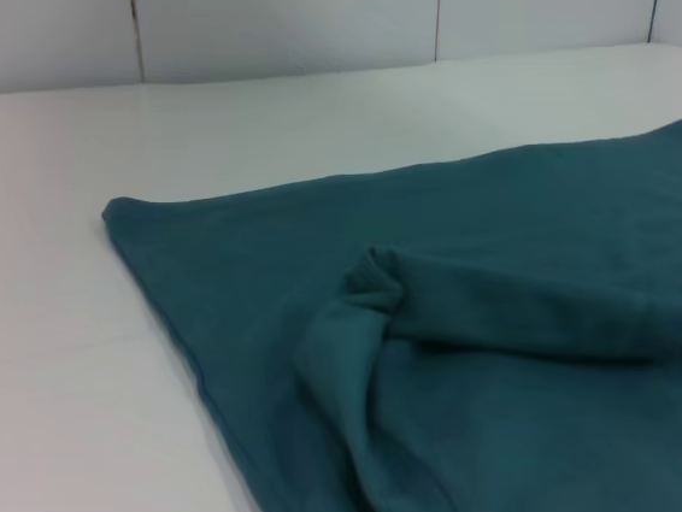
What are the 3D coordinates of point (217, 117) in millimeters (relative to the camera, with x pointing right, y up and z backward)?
(-127, 142, -755)

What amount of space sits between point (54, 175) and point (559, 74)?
64.2 centimetres

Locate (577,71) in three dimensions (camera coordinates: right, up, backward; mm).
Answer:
(304, 237, -955)

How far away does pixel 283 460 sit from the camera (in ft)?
0.917

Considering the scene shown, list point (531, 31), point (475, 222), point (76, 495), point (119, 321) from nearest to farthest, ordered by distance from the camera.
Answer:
point (76, 495), point (119, 321), point (475, 222), point (531, 31)

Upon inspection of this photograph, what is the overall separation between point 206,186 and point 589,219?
0.283m

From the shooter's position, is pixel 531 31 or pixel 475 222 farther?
pixel 531 31

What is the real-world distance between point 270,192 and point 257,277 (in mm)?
140

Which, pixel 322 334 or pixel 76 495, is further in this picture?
pixel 322 334

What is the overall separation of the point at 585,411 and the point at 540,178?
0.984 feet

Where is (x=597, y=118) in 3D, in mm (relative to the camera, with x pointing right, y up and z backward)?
(258, 139, -750)

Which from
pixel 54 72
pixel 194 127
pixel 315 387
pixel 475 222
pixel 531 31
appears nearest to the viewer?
pixel 315 387

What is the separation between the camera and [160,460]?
0.932ft

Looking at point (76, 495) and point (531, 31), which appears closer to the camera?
point (76, 495)

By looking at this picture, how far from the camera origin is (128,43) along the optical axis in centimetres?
85.9

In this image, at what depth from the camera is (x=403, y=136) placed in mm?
691

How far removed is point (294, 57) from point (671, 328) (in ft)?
2.292

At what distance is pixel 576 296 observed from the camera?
1.142 feet

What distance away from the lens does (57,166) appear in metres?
0.611

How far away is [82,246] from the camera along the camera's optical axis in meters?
0.468

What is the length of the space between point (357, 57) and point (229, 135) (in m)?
0.341

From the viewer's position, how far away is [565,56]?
1.049 m

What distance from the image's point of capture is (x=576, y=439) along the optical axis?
289mm
